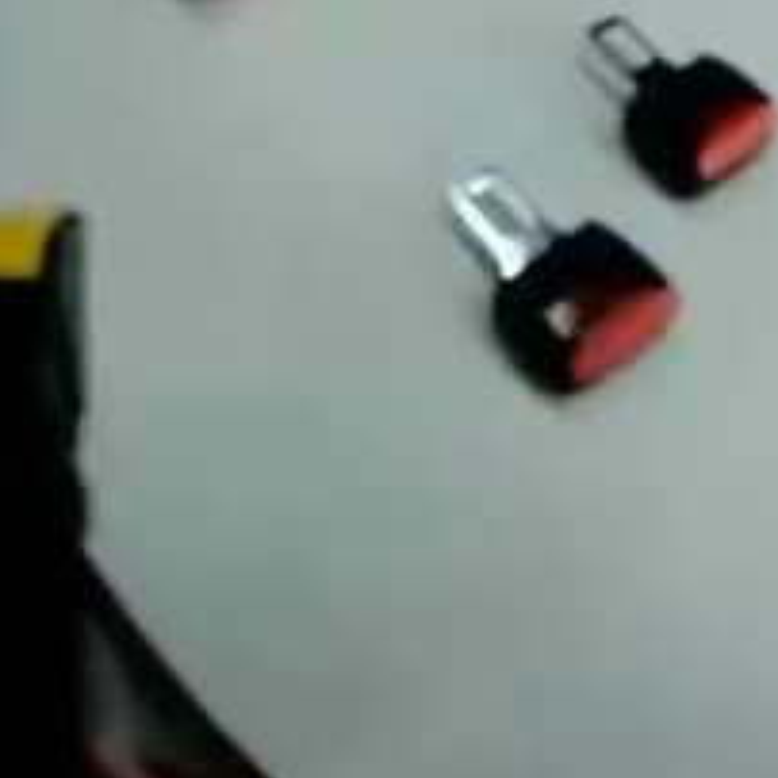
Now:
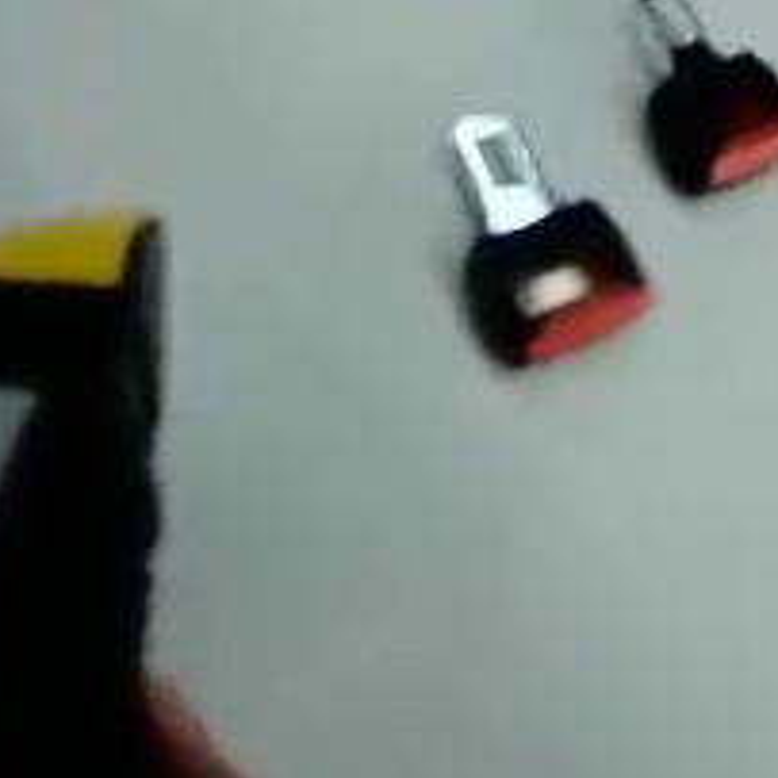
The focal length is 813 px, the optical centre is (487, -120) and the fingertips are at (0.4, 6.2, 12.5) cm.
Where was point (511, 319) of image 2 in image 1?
[551, 346]
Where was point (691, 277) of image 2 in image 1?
[706, 272]
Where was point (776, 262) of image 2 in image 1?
out of view
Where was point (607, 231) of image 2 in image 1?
[617, 247]
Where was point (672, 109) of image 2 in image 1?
[646, 125]
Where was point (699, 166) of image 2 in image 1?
[686, 169]
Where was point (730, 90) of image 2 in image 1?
[696, 95]
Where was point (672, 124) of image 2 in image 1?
[650, 138]
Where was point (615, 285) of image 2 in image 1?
[637, 295]
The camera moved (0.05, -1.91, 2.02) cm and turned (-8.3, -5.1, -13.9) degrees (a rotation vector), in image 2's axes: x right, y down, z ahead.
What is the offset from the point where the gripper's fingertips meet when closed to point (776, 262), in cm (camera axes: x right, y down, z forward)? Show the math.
In image 1: out of view, so can't triangulate
Estimated depth ≈ 27.1 cm
Right of the camera ≈ 11.0 cm
Down from the camera ≈ 14.6 cm
Offset = (right, down, depth) - fingertips = (11.0, 14.6, 27.1) - (0.4, 6.2, 12.5) = (10.6, 8.4, 14.6) cm
Would the fingertips close on that exact spot? no
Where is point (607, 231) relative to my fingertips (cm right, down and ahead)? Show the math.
In image 1: (617, 247)
Lens distortion: noticeable, but triangulation still works here
Corrected for the turn = (617, 247) rotated by (8.3, 5.1, 13.9) degrees = (608, 145)
Disparity in y = 145 - 231 = -86 px
Pixels from centre = 145 - (-120) = 265 px
Depth = (focal length * move down - pixels from centre * move ahead) / disparity = (813 * (-1.91) - 265 * 2.02) / (-86) = (-1552.83 - 535.3) / (-86) = -2088.13 / (-86) = 24.3 cm
Right of the camera ≈ 3.9 cm
Down from the camera ≈ 11.3 cm
Offset = (right, down, depth) - fingertips = (3.9, 11.3, 24.3) - (0.4, 6.2, 12.5) = (3.5, 5.1, 11.8) cm
Would the fingertips close on that exact spot? no
